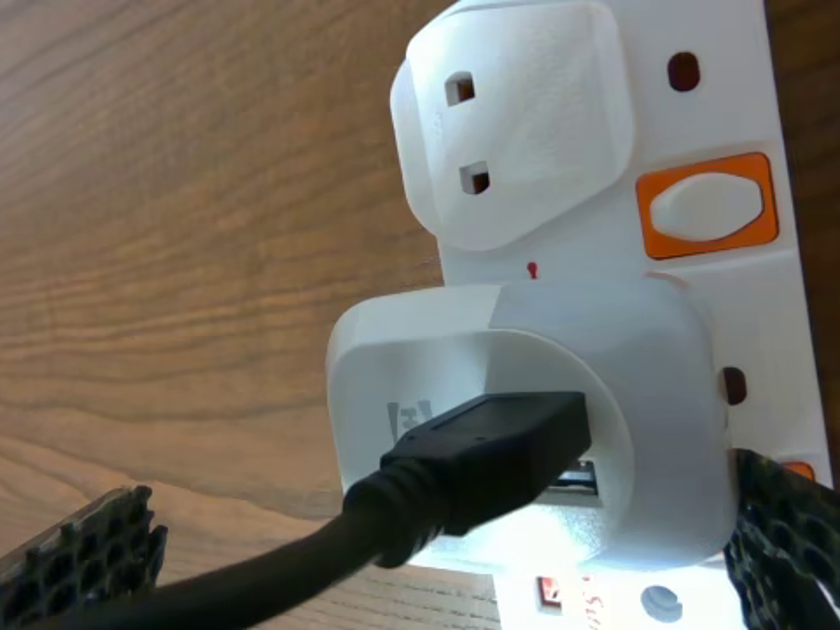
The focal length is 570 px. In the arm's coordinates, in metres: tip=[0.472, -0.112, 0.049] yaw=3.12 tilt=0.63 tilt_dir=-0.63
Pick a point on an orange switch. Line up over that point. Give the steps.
Orange switch: at (685, 191)
Spot straight below the gripper: (529, 433)
Offset right in the picture ≈ 0.037 m
Offset up in the picture ≈ 0.056 m
Picture right, in the arm's axes = (cos(yaw), sin(yaw)) = (cos(3.12), sin(3.12)) = (-1.000, 0.022)
Picture up, in the arm's axes = (-sin(yaw), cos(yaw)) = (-0.022, -1.000)
Move = offset right * picture right + offset up * picture up = 0.037 * (-1.000, 0.022) + 0.056 * (-0.022, -1.000) = (-0.038, -0.055) m
Target = tip + move = (0.472, -0.112) + (-0.038, -0.055) = (0.434, -0.167) m
Distance to move = sqrt((-0.038)^2 + (-0.055)^2) = 0.067 m
Lined up already (within 0.02 m)? 0.067 >= 0.02, so no
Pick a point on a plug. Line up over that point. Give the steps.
Plug: at (510, 90)
Spot straight below the gripper: (529, 433)
Offset right in the picture ≈ 0.006 m (measured parallel to the ground, though from here the point appears left of the landing spot)
Offset up in the picture ≈ 0.076 m
Picture right, in the arm's axes = (cos(yaw), sin(yaw)) = (cos(3.12), sin(3.12)) = (-1.000, 0.022)
Picture up, in the arm's axes = (-sin(yaw), cos(yaw)) = (-0.022, -1.000)
Move = offset right * picture right + offset up * picture up = 0.006 * (-1.000, 0.022) + 0.076 * (-0.022, -1.000) = (-0.008, -0.076) m
Target = tip + move = (0.472, -0.112) + (-0.008, -0.076) = (0.464, -0.188) m
Distance to move = sqrt((-0.008)^2 + (-0.076)^2) = 0.076 m
Lined up already (within 0.02 m)? 0.076 >= 0.02, so no
